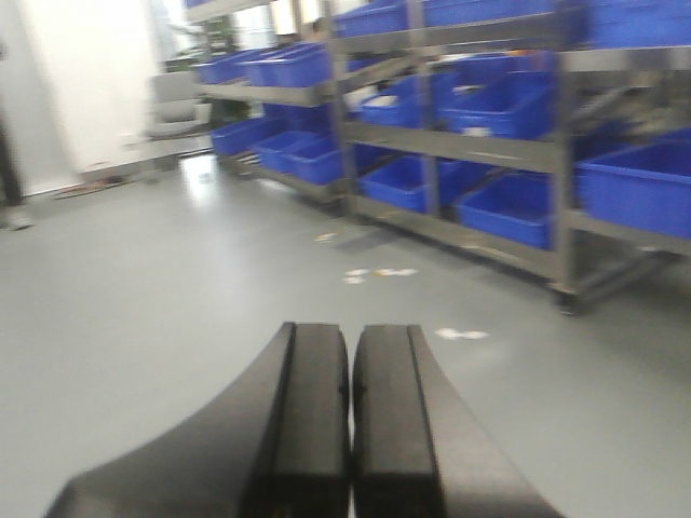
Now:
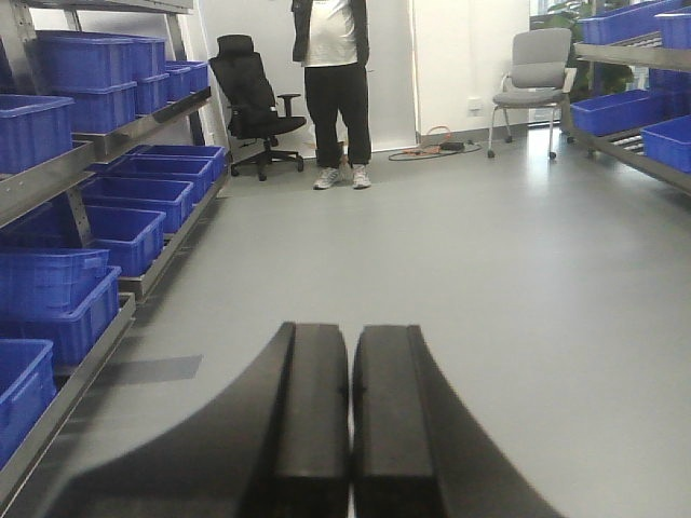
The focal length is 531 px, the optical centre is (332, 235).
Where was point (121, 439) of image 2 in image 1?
[142, 436]
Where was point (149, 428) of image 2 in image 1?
[169, 425]
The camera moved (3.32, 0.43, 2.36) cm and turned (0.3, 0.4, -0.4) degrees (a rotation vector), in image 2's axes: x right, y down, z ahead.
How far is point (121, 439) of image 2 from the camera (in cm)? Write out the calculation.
Same point in image 1: (142, 436)
Lens distortion: small
Without the rotation = (142, 436) rotated by (-0.3, -0.4, 0.4) degrees = (136, 438)
Parallax in x = 136 - 121 = 15 px
Pixels from centre = 136 - 332 = -196 px
Depth = (focal length * move right - pixels from centre * move ahead) / parallax = (531 * 3.32 - (-196) * 2.36) / 15 = (1762.92 - (-462.56)) / 15 = 2225.48 / 15 = 148.4 cm
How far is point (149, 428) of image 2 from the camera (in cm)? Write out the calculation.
Same point in image 1: (169, 425)
Lens distortion: small
Without the rotation = (169, 425) rotated by (-0.3, -0.4, 0.4) degrees = (163, 427)
Parallax in x = 163 - 149 = 14 px
Pixels from centre = 163 - 332 = -169 px
Depth = (focal length * move right - pixels from centre * move ahead) / parallax = (531 * 3.32 - (-169) * 2.36) / 14 = (1762.92 - (-398.84)) / 14 = 2161.76 / 14 = 154.4 cm
